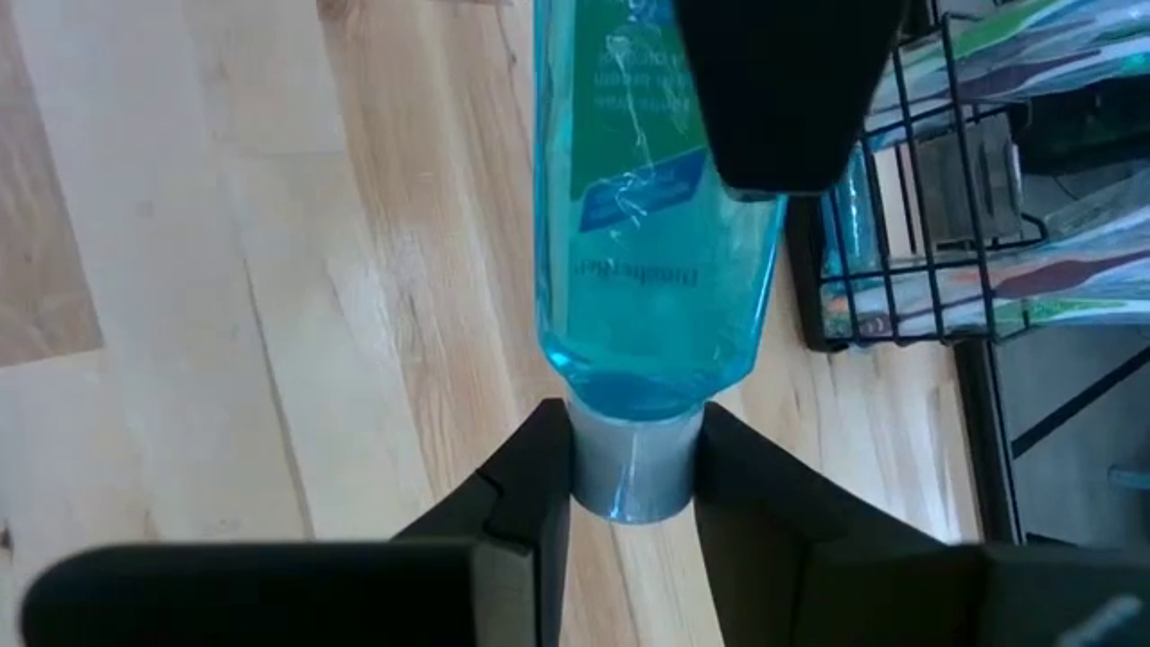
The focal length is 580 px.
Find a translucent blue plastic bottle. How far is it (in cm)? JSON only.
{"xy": [653, 248], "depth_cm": 7.4}
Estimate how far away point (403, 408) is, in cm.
22.8
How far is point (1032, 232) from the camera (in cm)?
29.6
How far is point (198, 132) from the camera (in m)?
0.196
